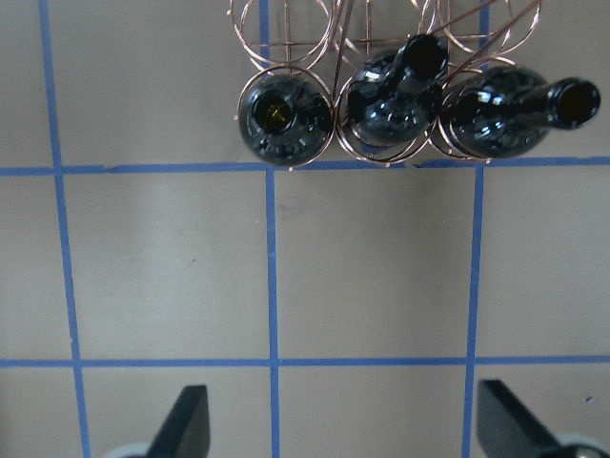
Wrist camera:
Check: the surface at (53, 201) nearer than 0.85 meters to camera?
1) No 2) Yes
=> 2)
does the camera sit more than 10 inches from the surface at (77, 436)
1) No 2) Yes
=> 2)
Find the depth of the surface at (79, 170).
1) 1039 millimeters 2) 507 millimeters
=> 2)
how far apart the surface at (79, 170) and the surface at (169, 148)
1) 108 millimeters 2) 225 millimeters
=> 1)
